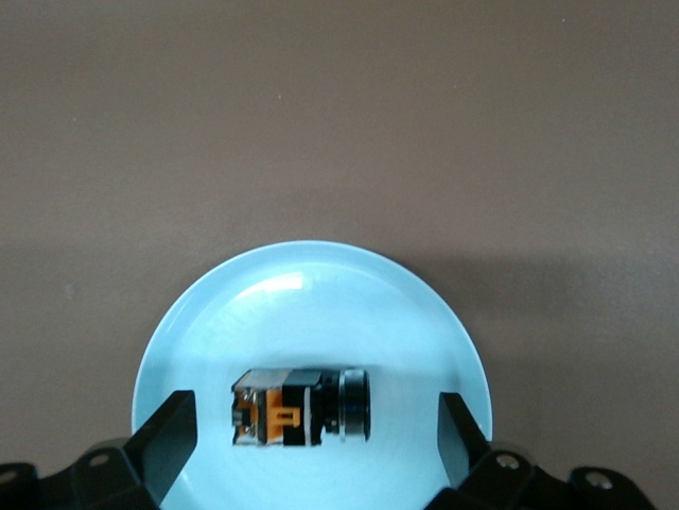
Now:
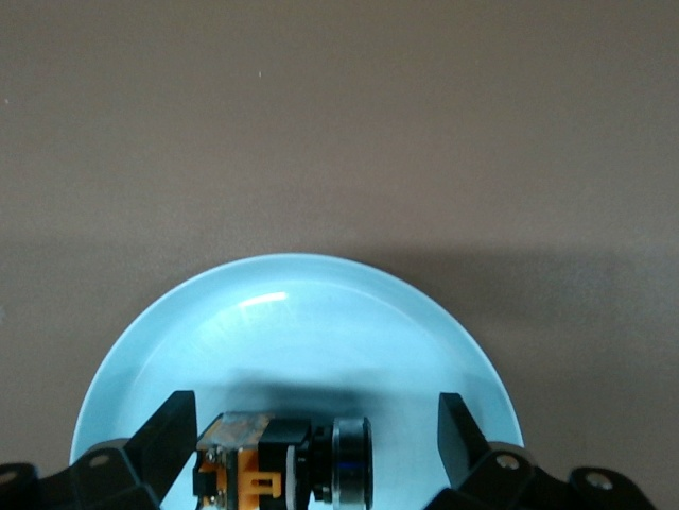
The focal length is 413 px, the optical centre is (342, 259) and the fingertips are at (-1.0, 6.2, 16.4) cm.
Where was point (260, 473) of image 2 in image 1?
[283, 408]
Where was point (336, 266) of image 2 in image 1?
[343, 251]
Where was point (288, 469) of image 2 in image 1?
[306, 405]
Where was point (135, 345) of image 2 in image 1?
[180, 316]
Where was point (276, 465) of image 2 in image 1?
[296, 402]
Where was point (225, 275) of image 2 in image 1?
[252, 259]
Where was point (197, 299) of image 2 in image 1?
[229, 278]
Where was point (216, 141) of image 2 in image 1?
[244, 151]
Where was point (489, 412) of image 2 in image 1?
[467, 385]
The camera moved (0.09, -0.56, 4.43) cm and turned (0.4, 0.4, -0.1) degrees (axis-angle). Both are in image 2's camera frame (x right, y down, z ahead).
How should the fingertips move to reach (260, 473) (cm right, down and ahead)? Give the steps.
Same point in image 1: (283, 408)
Lens distortion: small
Corrected for the turn = (283, 408) rotated by (-0.4, -0.4, 0.1) degrees = (280, 411)
Parallax in y = 411 - 473 = -62 px
Pixels from centre = 411 - 259 = 152 px
Depth = (focal length × move down - pixels from centre × move ahead) / parallax = (413 × (-0.56) - 152 × 4.43) / (-62) = (-231.28 - 673.36) / (-62) = -904.64 / (-62) = 14.6 cm
Right of the camera = (x - centre x) × depth / focal length = (260 - 342) × 14.6 / 413 = -2.9 cm
Down from the camera = (y - centre y) × depth / focal length = (473 - 259) × 14.6 / 413 = 7.6 cm
Offset = (right, down, depth) - fingertips = (-2.9, 7.6, 14.6) - (-1.0, 6.2, 16.4) = (-1.9, 1.4, -1.8) cm
Between the fingers? maybe
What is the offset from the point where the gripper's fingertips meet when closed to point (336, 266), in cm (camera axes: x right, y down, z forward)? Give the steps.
Same point in image 1: (343, 251)
Lens distortion: small
Corrected for the turn = (343, 251) rotated by (-0.4, -0.4, 0.1) degrees = (340, 254)
Parallax in y = 254 - 266 = -12 px
Pixels from centre = 254 - 259 = -5 px
Depth = (focal length × move down - pixels from centre × move ahead) / parallax = (413 × (-0.56) - (-5) × 4.43) / (-12) = (-231.28 - (-22.15)) / (-12) = -209.13 / (-12) = 17.4 cm
Right of the camera = (x - centre x) × depth / focal length = (336 - 342) × 17.4 / 413 = -0.3 cm
Down from the camera = (y - centre y) × depth / focal length = (266 - 259) × 17.4 / 413 = 0.3 cm
Offset = (right, down, depth) - fingertips = (-0.3, 0.3, 17.4) - (-1.0, 6.2, 16.4) = (0.7, -5.9, 1.0) cm
Between the fingers? no
